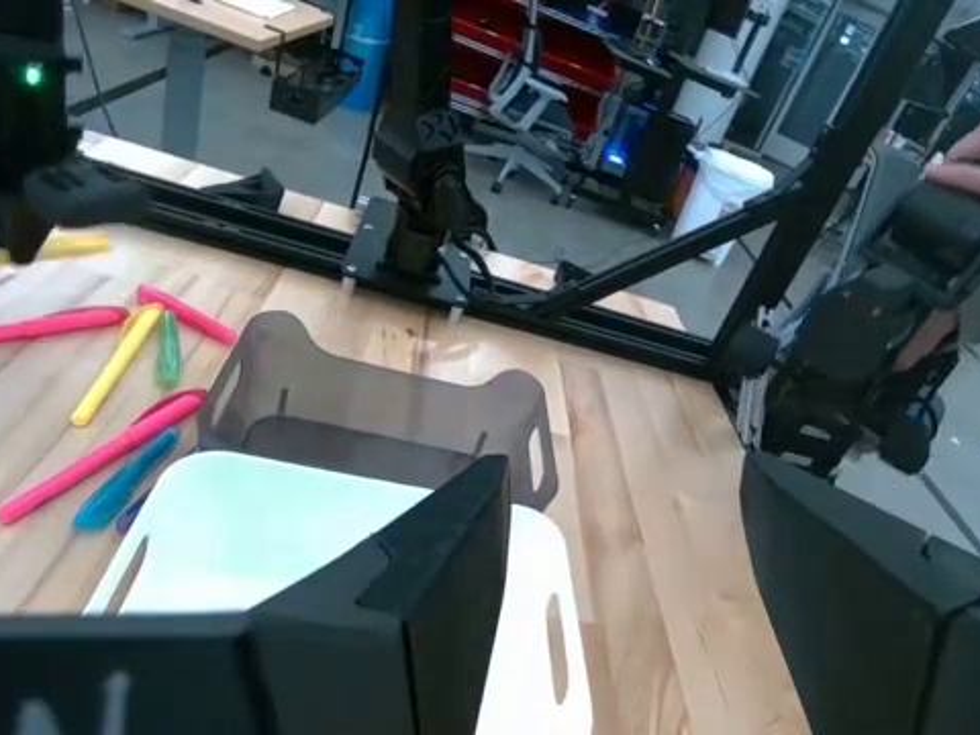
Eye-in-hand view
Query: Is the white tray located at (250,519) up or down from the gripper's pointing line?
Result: Down.
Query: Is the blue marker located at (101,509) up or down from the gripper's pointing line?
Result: Down.
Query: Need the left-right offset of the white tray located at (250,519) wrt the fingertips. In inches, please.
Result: Left: 6.7 in.
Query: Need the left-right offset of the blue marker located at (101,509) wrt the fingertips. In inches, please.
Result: Left: 10.4 in.
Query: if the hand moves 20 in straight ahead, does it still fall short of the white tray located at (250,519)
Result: No.
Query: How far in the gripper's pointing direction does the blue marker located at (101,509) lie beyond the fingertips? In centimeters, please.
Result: 20.8 cm.
